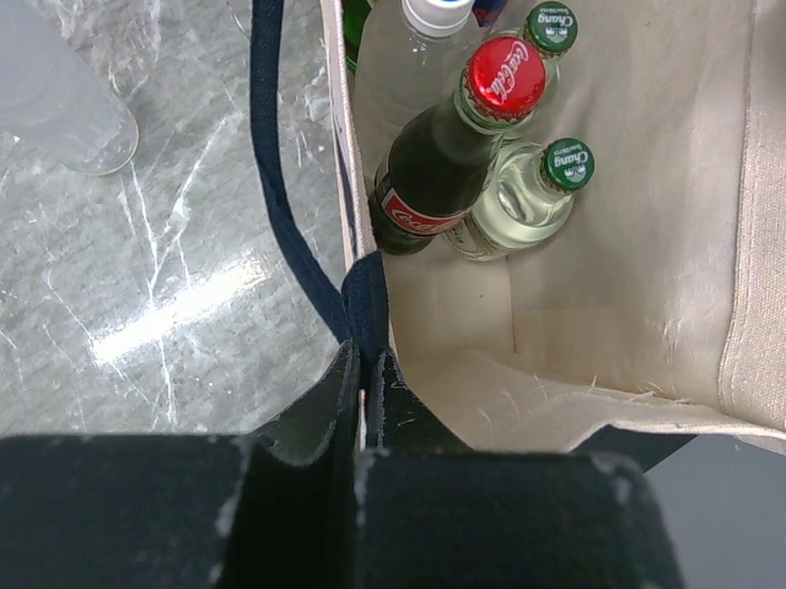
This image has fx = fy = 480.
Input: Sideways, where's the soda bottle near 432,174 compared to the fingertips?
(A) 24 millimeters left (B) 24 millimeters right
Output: B
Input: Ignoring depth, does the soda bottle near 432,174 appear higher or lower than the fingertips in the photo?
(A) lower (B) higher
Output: B
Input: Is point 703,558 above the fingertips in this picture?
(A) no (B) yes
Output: A
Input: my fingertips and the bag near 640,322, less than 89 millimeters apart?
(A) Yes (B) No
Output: B
